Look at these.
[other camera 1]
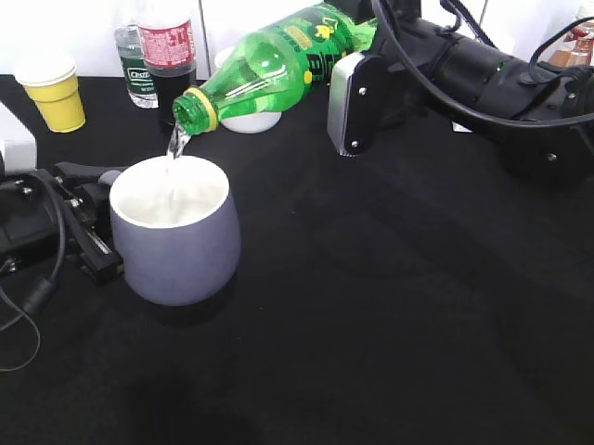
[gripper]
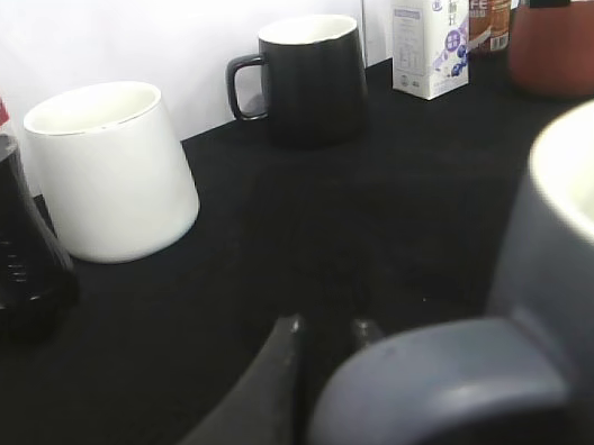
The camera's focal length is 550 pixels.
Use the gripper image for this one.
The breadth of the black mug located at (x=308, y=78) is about 11cm.
